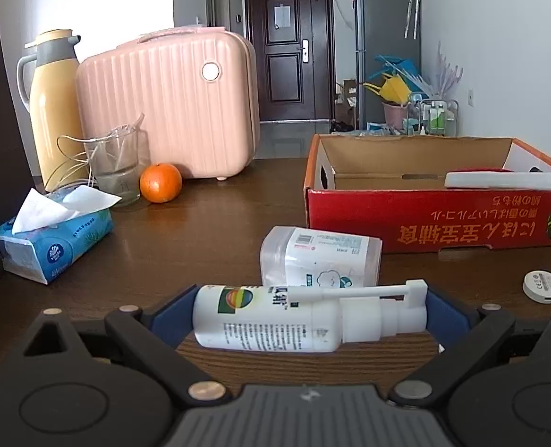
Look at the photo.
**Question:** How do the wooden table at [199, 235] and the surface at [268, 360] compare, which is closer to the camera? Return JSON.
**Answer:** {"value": "surface at [268, 360]"}

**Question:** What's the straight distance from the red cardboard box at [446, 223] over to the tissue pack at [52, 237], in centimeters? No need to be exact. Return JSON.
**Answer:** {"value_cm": 41}

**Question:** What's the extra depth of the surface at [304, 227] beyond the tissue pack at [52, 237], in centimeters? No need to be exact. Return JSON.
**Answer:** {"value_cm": 8}

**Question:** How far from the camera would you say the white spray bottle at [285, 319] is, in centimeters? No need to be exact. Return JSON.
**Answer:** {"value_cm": 13}

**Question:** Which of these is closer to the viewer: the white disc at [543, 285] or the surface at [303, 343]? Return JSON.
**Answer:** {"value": "surface at [303, 343]"}

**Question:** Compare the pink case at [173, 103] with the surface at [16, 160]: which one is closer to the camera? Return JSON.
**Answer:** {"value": "surface at [16, 160]"}

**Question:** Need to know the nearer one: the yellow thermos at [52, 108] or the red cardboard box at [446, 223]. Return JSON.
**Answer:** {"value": "red cardboard box"}

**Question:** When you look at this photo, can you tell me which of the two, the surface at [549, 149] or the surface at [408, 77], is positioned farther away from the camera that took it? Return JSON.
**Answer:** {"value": "surface at [408, 77]"}

